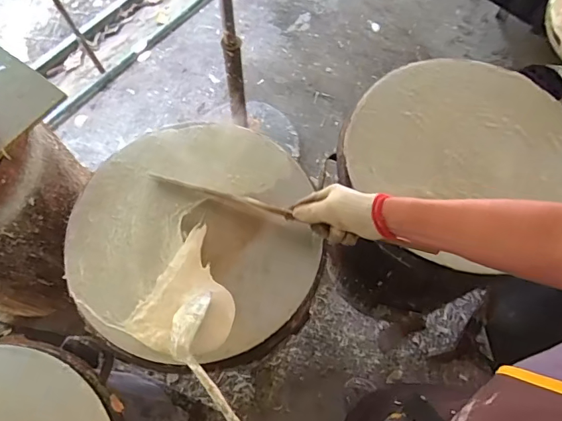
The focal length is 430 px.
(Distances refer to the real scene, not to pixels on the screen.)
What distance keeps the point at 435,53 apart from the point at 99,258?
182.6 centimetres

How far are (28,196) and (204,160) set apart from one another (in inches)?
12.06

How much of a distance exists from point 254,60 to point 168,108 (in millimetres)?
426

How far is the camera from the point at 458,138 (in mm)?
725

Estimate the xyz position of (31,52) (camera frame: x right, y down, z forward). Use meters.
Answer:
(-1.192, -0.753, 2.048)

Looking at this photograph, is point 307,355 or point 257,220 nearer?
point 257,220

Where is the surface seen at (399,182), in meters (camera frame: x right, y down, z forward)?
(0.190, -0.045, 0.699)

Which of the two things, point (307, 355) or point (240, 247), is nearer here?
point (240, 247)

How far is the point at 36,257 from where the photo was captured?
79.8 centimetres

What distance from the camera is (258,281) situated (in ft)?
2.056

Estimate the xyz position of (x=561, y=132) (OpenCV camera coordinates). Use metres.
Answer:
(0.469, -0.130, 0.737)

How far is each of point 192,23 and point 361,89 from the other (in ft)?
2.676

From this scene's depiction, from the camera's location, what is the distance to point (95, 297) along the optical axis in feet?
2.031

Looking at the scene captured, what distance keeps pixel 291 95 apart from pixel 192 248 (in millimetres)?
1292

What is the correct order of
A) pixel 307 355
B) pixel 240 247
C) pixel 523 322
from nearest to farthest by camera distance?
pixel 240 247, pixel 523 322, pixel 307 355

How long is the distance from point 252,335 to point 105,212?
304 mm

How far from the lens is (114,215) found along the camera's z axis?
2.187ft

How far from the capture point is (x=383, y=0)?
202.8cm

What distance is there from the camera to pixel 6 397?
56.8 centimetres

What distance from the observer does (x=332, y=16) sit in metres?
1.996

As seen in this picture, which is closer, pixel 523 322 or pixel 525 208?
pixel 525 208

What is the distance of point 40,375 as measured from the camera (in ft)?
1.910

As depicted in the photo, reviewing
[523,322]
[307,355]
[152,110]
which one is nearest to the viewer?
[523,322]
